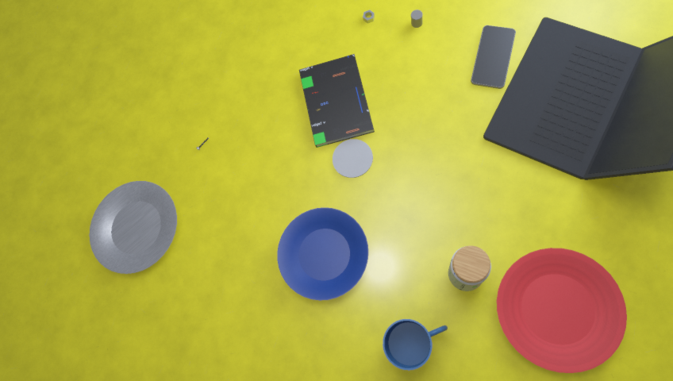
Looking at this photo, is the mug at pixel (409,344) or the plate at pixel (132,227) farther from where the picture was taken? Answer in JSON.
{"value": "plate"}
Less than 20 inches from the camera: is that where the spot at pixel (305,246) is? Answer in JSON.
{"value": false}
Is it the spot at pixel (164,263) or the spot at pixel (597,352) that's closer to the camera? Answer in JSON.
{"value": "spot at pixel (597,352)"}
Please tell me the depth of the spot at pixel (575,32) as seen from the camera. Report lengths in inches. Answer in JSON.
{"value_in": 43.5}
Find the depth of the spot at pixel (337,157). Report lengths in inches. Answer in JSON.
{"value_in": 44.4}
